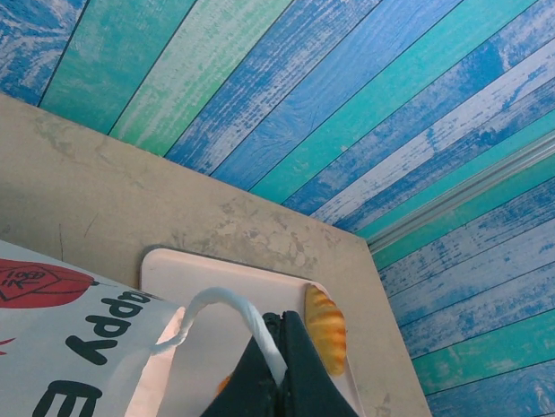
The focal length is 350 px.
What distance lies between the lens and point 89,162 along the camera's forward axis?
47.0cm

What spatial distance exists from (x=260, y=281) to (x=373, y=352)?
305mm

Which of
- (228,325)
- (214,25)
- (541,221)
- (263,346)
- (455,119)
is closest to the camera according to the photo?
(263,346)

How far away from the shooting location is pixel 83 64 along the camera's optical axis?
449 millimetres

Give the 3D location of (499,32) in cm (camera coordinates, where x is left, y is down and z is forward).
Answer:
(-34.8, -27.5, 54.2)

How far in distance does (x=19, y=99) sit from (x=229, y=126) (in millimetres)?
292

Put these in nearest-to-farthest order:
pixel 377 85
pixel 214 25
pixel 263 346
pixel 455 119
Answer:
1. pixel 263 346
2. pixel 214 25
3. pixel 377 85
4. pixel 455 119

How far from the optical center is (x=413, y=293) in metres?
0.893

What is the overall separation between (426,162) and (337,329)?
1.402 ft

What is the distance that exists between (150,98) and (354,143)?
377 mm

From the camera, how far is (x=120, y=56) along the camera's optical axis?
1.484 feet

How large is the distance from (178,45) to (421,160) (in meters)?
0.553

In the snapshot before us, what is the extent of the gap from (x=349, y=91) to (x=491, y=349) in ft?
2.032

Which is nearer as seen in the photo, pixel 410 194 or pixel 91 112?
pixel 91 112

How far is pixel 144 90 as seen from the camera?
496mm

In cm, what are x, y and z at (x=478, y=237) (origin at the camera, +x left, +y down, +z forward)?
(-47.8, 6.8, 82.6)

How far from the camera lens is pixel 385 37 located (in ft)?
1.675

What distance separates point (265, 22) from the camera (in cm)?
45.8

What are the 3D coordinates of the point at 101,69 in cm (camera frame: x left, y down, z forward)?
(23.2, -18.4, 45.9)

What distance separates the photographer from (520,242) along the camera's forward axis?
0.759 metres

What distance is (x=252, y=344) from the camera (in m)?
0.075

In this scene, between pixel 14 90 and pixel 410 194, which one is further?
pixel 410 194

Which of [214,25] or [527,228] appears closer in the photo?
[214,25]
